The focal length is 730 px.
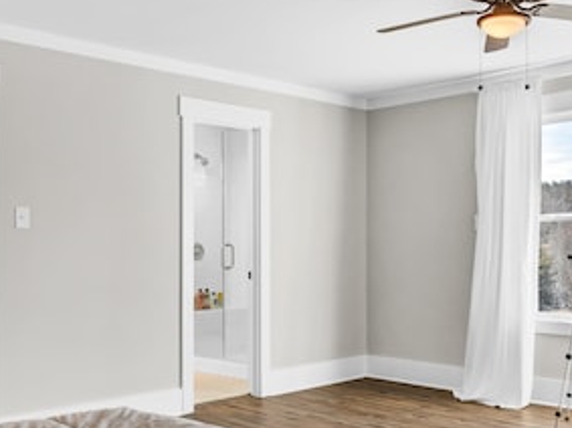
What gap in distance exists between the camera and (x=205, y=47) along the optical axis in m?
4.71

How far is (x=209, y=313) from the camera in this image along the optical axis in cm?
696

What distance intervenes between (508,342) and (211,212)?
10.8ft

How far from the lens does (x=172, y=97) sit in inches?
199

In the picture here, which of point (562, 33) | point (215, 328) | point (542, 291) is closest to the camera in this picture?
point (562, 33)

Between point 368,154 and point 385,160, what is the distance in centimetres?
20

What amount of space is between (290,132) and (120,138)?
1501 millimetres

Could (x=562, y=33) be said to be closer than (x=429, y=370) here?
Yes

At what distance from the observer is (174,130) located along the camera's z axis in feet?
16.6

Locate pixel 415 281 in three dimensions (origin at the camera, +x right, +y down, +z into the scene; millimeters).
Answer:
(1073, 561, 5949)

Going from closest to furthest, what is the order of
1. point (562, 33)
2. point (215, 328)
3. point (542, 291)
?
point (562, 33) → point (542, 291) → point (215, 328)

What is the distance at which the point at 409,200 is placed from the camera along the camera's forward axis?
6.03 m

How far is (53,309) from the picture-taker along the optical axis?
4422 millimetres

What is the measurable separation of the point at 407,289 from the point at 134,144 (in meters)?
2.55

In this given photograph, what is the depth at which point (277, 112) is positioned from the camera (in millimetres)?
5706

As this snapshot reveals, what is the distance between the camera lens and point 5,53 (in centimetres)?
432

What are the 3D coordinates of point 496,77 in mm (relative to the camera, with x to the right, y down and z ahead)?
(1555, -1000, 5357)

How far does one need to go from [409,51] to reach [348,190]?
1.73m

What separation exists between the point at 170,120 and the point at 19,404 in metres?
2.05

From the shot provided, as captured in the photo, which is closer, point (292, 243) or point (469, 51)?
point (469, 51)

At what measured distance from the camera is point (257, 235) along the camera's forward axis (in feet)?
18.3

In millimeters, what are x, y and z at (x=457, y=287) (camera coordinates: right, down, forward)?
(1353, 581, 5632)

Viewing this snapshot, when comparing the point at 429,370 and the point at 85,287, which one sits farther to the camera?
the point at 429,370
